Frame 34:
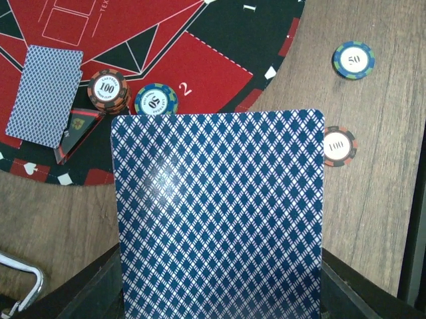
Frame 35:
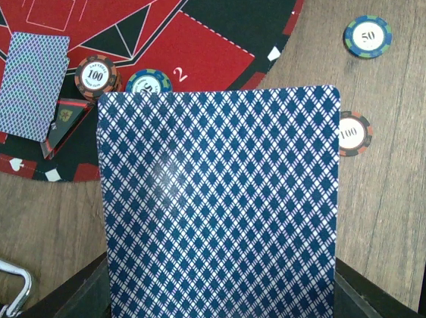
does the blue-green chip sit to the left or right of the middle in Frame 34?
right

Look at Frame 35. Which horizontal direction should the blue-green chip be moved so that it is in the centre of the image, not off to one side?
left

